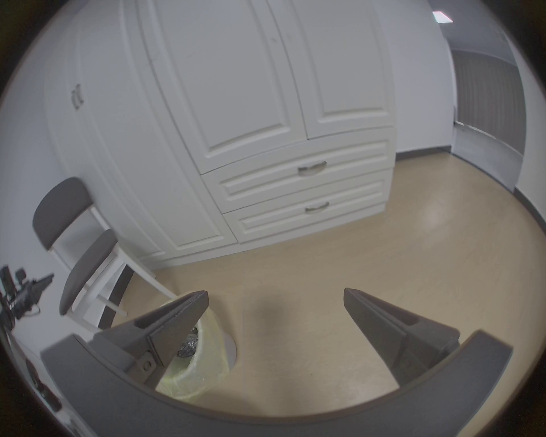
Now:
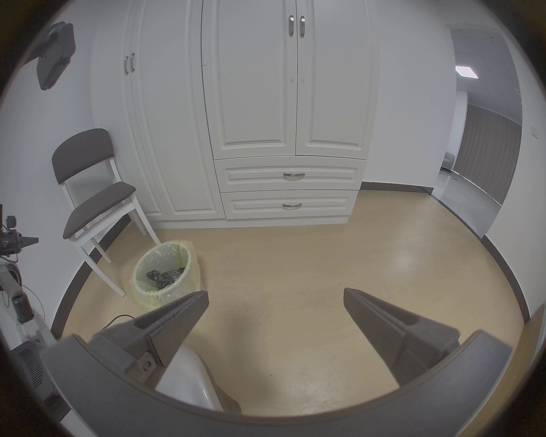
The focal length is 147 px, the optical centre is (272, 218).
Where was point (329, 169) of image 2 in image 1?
[355, 148]
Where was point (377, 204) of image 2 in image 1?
[406, 178]
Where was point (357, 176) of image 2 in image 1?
[389, 150]
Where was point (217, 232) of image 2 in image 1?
[232, 259]
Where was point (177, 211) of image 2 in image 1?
[179, 246]
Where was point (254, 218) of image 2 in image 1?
[273, 233]
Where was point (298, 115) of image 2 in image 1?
[298, 83]
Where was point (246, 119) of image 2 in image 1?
[228, 107]
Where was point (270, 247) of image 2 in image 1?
[302, 266]
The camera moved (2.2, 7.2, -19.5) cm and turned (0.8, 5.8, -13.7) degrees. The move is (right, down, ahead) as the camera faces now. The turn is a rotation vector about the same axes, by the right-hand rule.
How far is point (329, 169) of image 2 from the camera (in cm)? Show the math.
Match in image 1: (355, 148)
Lens distortion: too large to triangulate
Depth by eye: about 71.1 cm
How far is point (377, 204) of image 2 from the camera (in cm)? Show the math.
Match in image 1: (406, 178)
Lens distortion: too large to triangulate
Depth by eye: about 116.7 cm
